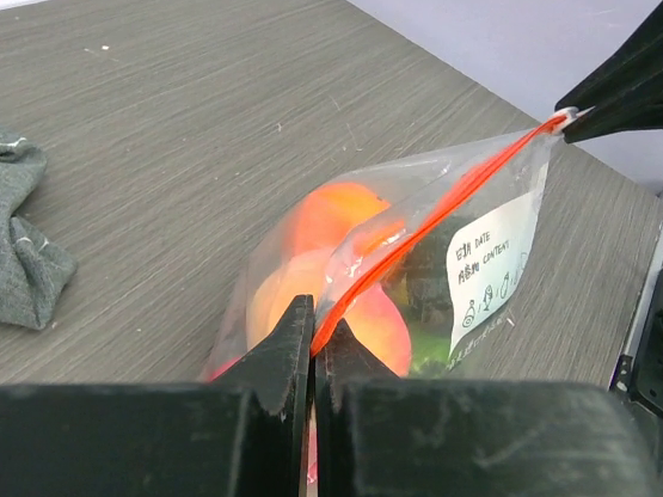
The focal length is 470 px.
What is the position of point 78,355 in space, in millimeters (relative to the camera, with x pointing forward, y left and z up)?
(297, 164, -69)

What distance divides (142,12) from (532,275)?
0.538 metres

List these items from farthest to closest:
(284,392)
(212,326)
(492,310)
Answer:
(212,326), (492,310), (284,392)

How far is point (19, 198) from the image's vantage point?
310 mm

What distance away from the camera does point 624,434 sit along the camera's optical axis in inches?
1.29

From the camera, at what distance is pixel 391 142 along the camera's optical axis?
0.533 meters

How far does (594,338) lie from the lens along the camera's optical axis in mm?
432

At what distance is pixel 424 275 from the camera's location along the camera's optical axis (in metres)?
0.204

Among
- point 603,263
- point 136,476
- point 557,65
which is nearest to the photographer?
point 136,476

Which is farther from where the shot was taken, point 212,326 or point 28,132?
point 28,132

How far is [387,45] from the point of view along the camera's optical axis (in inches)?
26.69

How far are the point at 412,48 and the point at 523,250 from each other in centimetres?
53.3

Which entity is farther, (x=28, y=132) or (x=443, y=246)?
(x=28, y=132)

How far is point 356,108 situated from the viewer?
0.557 meters

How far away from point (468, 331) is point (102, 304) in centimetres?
24.7

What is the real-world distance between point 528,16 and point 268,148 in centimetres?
43.6

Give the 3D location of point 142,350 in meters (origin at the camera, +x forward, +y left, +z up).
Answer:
(0.311, 0.127, -0.069)

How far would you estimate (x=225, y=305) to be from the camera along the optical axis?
34.9 centimetres

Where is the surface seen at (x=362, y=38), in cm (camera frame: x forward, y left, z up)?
(67.1, -4.4, 29.9)

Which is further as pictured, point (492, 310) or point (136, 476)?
point (492, 310)

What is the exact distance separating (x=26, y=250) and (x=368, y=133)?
36.3cm

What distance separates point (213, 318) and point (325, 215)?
0.130 meters

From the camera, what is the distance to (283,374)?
85mm
